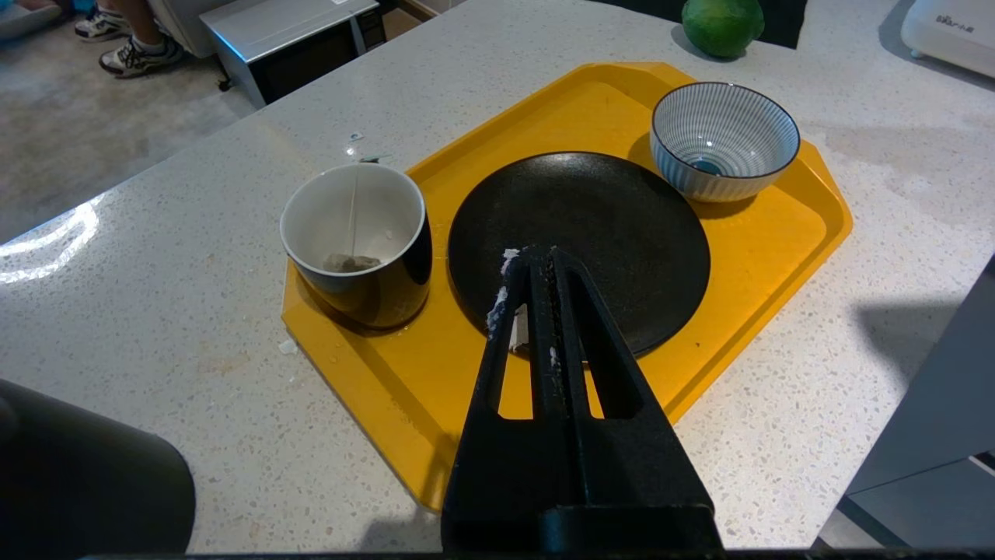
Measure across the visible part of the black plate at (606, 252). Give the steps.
Actual size ≈ 20.5 cm
Opposite edges: (449, 227), (710, 269)
Size in pixels = sqrt((710 - 449)^2 + (269 - 227)^2) = 264 px
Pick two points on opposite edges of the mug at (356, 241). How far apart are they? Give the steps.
Actual size ≈ 10.8 cm
Opposite edges: (344, 165), (370, 325)
Size in pixels = sqrt((370 - 344)^2 + (325 - 165)^2) = 162 px
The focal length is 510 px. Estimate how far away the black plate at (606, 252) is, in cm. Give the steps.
Distance from the camera = focal length * actual size / size in pixels = 510 * 20.5 / 264 = 39.6 cm
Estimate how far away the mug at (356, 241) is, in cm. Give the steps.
Distance from the camera = focal length * actual size / size in pixels = 510 * 10.8 / 162 = 34.0 cm
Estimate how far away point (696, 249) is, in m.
0.396
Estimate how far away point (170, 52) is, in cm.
190.7
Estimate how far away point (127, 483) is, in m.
0.268
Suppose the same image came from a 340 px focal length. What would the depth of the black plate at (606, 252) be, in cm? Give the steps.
Distance from the camera = focal length * actual size / size in pixels = 340 * 20.5 / 264 = 26.4 cm
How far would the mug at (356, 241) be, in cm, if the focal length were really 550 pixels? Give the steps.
Distance from the camera = focal length * actual size / size in pixels = 550 * 10.8 / 162 = 36.7 cm
